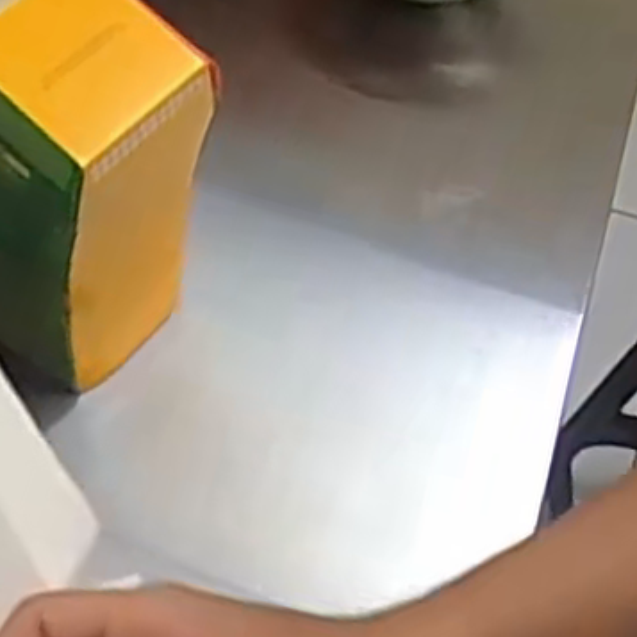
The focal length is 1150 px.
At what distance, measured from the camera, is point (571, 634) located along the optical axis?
16.18 inches

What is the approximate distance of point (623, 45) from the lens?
43.62 inches

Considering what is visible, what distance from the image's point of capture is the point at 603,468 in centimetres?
161.8

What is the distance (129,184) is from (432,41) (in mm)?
386

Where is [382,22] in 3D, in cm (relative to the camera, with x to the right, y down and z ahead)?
(6.0, -27.5, 104.9)

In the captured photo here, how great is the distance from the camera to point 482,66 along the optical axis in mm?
1085

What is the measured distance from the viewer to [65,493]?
48.7 centimetres

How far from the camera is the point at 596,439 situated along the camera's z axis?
5.201ft

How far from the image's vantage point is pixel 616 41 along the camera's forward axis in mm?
1104

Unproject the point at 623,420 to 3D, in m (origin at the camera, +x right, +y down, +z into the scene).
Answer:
(0.398, 0.129, 1.539)

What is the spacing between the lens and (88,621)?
0.40 meters

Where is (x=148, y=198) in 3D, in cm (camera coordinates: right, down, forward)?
(-12.1, -8.6, 81.6)

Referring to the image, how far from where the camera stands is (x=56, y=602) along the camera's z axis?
0.40 m
